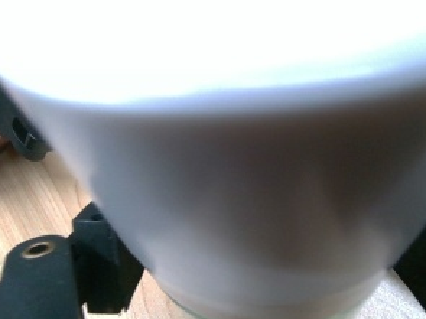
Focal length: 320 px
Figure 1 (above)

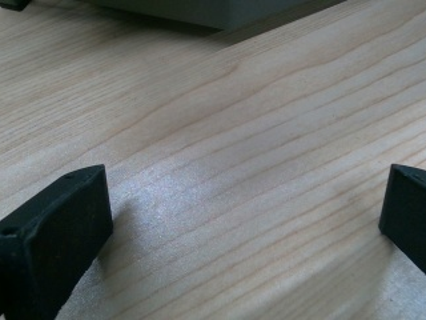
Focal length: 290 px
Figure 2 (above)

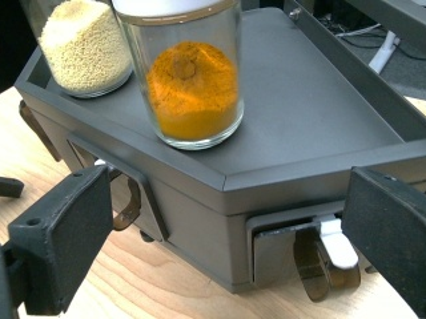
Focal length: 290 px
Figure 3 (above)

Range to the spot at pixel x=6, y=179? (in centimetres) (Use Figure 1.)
It's 17.0 centimetres away.
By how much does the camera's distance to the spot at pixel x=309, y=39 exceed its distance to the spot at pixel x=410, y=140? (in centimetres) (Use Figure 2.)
Depth difference is 3.6 centimetres.
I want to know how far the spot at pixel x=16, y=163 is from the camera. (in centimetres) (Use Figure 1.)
The camera is 17.7 centimetres from the spot at pixel x=16, y=163.
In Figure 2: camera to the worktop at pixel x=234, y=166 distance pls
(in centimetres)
About 14.0 centimetres from the camera.
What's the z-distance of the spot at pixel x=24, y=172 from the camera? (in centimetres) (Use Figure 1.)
Its depth is about 17.2 centimetres.
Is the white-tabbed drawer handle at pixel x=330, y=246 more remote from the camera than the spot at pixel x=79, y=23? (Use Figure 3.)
no
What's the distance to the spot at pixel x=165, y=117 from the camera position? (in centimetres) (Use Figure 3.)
Approximately 16.6 centimetres.
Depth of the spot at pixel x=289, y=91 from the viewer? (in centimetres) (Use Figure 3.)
Roughly 22.8 centimetres from the viewpoint.
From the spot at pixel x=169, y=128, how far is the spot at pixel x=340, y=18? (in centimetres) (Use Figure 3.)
Estimated: 289.9 centimetres.
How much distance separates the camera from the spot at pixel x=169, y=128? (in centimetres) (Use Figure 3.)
Depth: 17.2 centimetres.
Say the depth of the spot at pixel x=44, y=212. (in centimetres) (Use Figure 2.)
7.1 centimetres.
